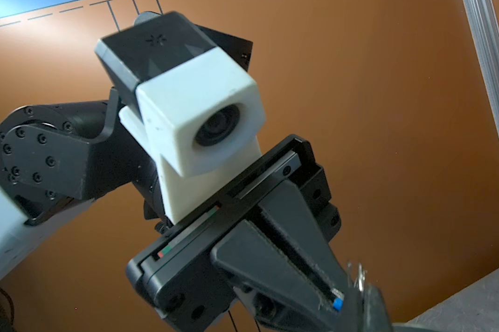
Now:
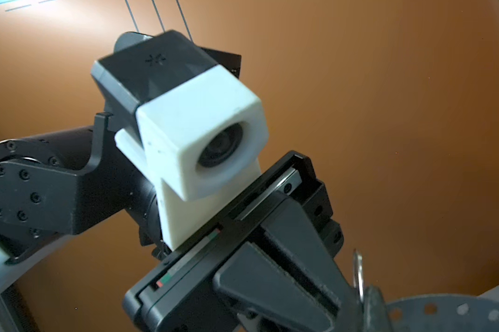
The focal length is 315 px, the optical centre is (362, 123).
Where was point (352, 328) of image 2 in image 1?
on the gripper
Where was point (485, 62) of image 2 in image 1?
[455, 72]
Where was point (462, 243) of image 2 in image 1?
[439, 244]
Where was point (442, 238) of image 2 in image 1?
[420, 239]
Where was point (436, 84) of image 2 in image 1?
[411, 93]
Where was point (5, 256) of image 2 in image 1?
moved
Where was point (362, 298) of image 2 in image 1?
on the gripper
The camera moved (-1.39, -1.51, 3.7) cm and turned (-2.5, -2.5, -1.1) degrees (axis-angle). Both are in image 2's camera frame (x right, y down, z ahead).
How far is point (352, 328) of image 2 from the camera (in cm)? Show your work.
In image 1: it moves with the camera, so can't triangulate
Estimated depth ≈ 7.5 cm
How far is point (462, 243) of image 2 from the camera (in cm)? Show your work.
In image 1: (439, 244)
Lens distortion: small, but non-square pixels can throw off triangulation
Estimated depth ≈ 68.0 cm
